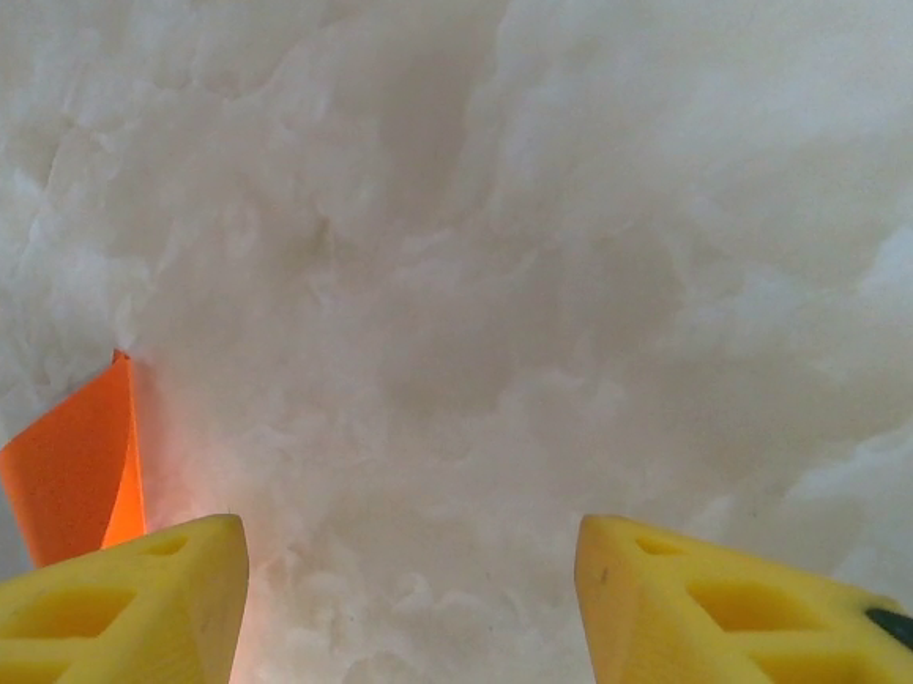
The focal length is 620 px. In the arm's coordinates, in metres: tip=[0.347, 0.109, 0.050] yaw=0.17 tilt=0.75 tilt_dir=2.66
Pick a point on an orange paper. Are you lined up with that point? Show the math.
Orange paper: pixel (90, 470)
Where the gripper would land if lowered vertically: (529, 481)
Offset right in the image: about -0.147 m
Offset up in the image: about -0.019 m
Image right, in the arm's axes = (cos(yaw), sin(yaw)) = (cos(0.17), sin(0.17)) = (0.986, 0.169)
Image up, in the arm's axes = (-sin(yaw), cos(yaw)) = (-0.169, 0.986)
Move = offset right * image right + offset up * image up = -0.147 * (0.986, 0.169) + (-0.019) * (-0.169, 0.986) = (-0.142, -0.044) m
Target = tip + move = (0.347, 0.109) + (-0.142, -0.044) = (0.205, 0.065) m
Length of the move = sqrt((-0.142)^2 + (-0.044)^2) = 0.149 m
Lined up (within 0.02 m)? 0.149 >= 0.02, so no
